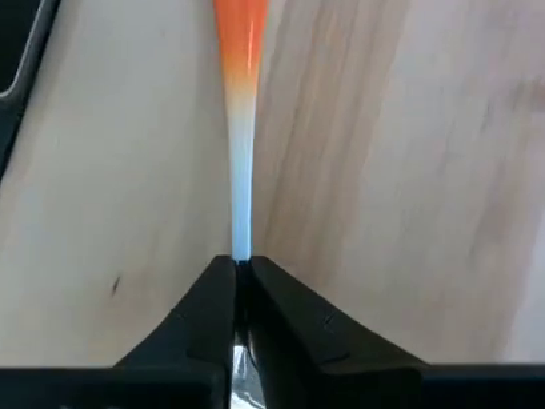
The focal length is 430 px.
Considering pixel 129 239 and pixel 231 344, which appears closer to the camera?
pixel 231 344

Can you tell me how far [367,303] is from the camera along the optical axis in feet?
0.380

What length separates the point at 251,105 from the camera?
0.117 meters

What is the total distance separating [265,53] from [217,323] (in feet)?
0.268

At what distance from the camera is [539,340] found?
115 mm

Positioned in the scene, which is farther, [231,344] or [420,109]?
[420,109]

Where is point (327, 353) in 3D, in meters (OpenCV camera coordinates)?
(0.008, 0.021, 0.064)

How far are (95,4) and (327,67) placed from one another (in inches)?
2.80

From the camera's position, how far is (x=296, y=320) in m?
0.073

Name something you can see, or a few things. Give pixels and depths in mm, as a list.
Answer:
- coral fork [240,47]: 118 mm

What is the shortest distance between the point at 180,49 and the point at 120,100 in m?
0.023

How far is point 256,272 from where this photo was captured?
9.5 centimetres

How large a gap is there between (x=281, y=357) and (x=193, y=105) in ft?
0.245

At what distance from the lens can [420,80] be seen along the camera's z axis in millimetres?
123

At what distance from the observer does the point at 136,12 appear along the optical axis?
0.411 ft

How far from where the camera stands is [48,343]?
0.114 m

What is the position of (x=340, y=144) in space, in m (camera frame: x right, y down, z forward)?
(0.018, -0.016, 0.121)
